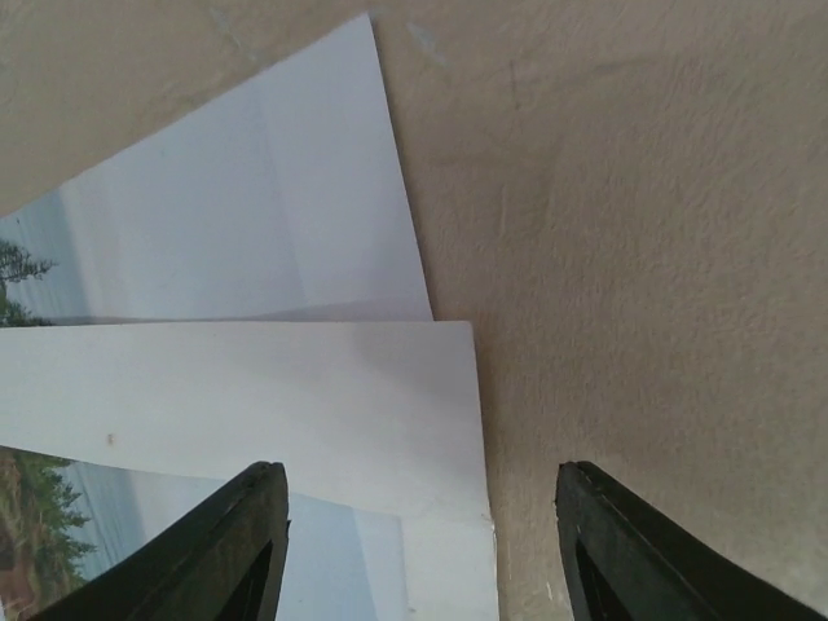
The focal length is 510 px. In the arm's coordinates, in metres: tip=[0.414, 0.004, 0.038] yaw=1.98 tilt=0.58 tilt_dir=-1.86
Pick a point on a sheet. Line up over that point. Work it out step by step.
Sheet: pixel (366, 408)
Going straight down, the gripper lands at: (471, 448)
Offset right in the picture ≈ -0.028 m
Offset up in the picture ≈ 0.007 m
Picture right, in the arm's axes = (cos(yaw), sin(yaw)) = (cos(1.98), sin(1.98)) = (-0.398, 0.917)
Picture up, in the arm's axes = (-sin(yaw), cos(yaw)) = (-0.917, -0.398)
Move = offset right × picture right + offset up × picture up = -0.028 × (-0.398, 0.917) + 0.007 × (-0.917, -0.398) = (0.005, -0.028) m
Goal = tip + move = (0.414, 0.004) + (0.005, -0.028) = (0.419, -0.024) m
Length of the move = √(0.005² + (-0.028)²) = 0.028 m
Lined up to begin with (within 0.02 m)? 0.028 ≥ 0.02, so no
